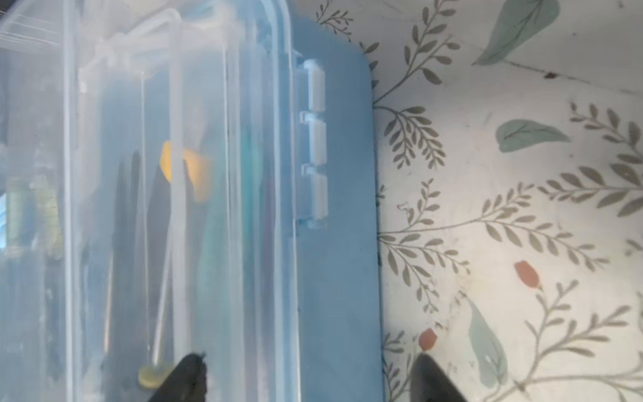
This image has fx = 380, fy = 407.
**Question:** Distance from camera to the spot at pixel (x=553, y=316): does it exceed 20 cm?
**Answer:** No.

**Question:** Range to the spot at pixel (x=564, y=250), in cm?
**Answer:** 13.8 cm.

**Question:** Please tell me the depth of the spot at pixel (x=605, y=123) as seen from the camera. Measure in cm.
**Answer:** 12.7 cm.

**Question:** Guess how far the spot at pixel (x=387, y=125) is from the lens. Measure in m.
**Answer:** 0.175 m.

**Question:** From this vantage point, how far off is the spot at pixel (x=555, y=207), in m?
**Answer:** 0.138 m.

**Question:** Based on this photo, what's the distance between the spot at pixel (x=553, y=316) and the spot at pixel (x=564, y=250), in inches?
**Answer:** 0.9 in.

